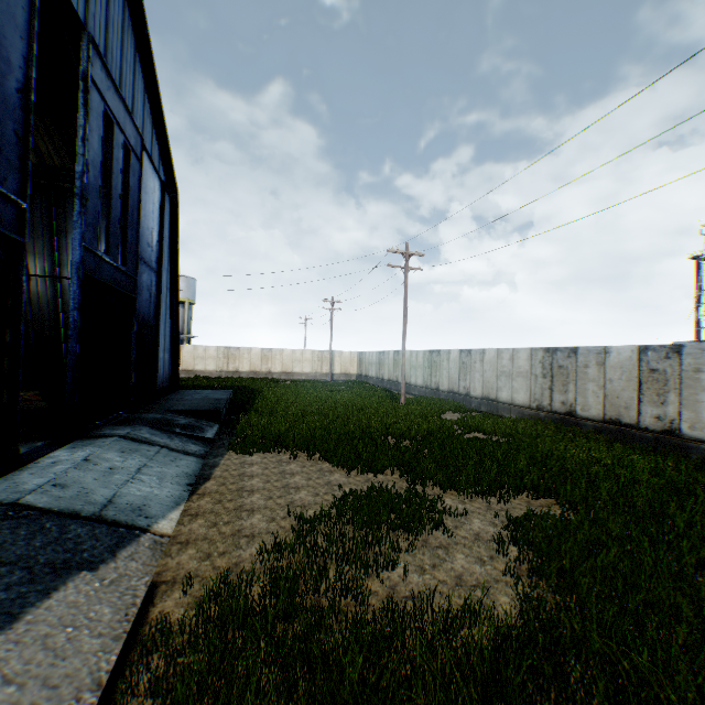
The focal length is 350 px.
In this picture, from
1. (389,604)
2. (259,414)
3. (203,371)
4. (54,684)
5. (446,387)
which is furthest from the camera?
(203,371)

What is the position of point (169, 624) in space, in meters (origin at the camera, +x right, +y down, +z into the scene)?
(-2.04, 3.02, 3.92)

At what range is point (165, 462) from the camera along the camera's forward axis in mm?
8805

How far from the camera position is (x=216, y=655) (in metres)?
3.52

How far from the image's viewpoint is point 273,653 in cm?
342

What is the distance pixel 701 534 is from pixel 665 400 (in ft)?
23.5

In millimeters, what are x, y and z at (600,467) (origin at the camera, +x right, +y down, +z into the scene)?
(6419, 2975, 9109)

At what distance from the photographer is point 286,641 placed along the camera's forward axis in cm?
346

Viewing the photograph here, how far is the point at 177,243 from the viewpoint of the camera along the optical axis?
19.8 m

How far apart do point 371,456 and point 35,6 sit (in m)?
12.2

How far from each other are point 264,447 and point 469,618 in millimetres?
8284

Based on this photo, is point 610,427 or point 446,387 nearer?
point 610,427

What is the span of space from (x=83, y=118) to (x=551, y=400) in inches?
750

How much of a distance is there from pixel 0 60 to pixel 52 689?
30.2 ft

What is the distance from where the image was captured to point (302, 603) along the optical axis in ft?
13.6

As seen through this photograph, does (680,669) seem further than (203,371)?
No

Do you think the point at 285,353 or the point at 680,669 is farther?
the point at 285,353

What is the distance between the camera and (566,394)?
49.2 feet

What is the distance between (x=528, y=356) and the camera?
17.2 m

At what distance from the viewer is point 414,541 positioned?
217 inches

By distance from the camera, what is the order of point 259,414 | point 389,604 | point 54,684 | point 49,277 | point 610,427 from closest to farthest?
1. point 54,684
2. point 389,604
3. point 610,427
4. point 259,414
5. point 49,277

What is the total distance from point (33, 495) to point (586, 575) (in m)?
8.21

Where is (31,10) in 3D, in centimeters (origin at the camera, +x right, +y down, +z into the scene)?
(-626, -666, 687)
